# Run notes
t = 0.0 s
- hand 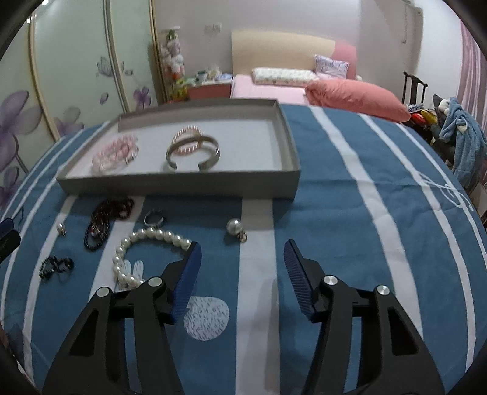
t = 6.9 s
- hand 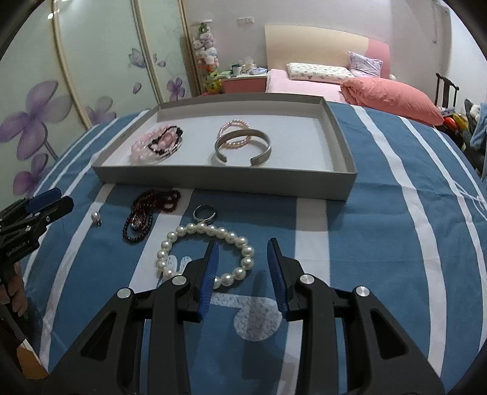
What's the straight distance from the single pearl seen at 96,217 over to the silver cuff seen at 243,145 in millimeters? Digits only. 206
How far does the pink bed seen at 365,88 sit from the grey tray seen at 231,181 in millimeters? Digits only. 1128
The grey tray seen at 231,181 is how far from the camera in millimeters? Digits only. 168
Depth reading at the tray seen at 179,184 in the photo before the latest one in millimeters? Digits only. 164
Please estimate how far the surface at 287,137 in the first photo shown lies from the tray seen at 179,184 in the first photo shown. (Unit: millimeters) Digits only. 133
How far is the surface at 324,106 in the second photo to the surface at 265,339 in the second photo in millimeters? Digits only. 310
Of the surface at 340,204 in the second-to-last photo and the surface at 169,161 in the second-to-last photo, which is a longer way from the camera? surface at 169,161 in the second-to-last photo
